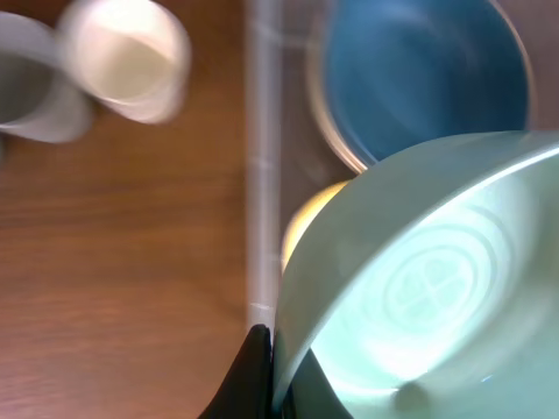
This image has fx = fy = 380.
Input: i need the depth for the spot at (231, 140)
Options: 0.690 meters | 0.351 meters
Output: 0.351 meters
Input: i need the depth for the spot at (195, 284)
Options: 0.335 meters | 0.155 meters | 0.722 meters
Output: 0.335 meters
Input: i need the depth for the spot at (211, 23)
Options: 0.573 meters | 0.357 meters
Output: 0.357 meters
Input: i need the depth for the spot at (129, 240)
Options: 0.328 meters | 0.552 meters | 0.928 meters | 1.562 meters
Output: 0.328 meters
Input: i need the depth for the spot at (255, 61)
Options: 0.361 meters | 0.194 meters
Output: 0.361 meters
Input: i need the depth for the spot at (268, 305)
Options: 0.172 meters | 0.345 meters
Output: 0.345 meters
